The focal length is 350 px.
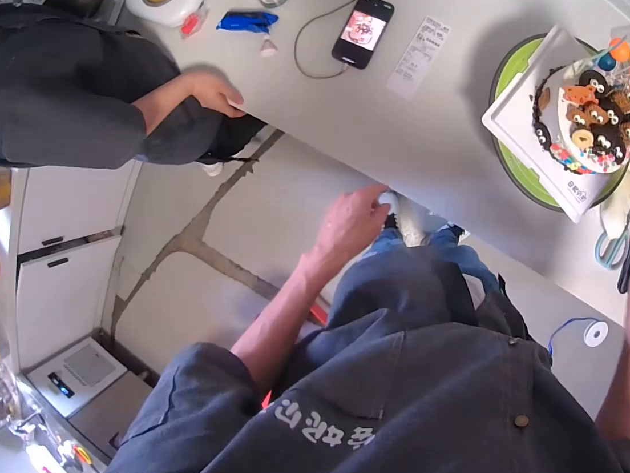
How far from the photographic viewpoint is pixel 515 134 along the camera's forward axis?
44.2 centimetres

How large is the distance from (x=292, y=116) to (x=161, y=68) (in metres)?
0.30

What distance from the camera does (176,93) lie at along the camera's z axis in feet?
1.93

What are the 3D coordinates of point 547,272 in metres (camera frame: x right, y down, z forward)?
(0.478, 0.086, 0.611)

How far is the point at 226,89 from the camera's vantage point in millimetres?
627

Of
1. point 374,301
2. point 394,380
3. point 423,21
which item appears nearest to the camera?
point 394,380

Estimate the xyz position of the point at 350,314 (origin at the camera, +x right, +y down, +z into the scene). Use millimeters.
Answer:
(46, 104, 455)

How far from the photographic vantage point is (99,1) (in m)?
0.59

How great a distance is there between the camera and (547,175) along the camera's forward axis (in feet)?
1.45

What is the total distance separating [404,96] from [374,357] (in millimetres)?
481

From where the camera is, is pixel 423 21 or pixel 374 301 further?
pixel 423 21

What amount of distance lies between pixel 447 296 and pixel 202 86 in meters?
0.57

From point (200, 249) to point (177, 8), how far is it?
1186 mm

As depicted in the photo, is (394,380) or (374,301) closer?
(394,380)

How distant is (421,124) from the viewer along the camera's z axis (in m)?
0.59

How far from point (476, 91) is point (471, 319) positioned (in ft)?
1.35

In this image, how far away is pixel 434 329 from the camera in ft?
1.08

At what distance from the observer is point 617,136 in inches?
12.53

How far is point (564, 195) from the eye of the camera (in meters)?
0.44

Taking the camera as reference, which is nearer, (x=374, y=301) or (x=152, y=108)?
(x=374, y=301)

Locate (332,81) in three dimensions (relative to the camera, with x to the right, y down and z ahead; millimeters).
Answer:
(31, -287, 609)

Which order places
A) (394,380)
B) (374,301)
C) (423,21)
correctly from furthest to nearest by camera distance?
(423,21)
(374,301)
(394,380)

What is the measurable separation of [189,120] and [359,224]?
46.9 centimetres
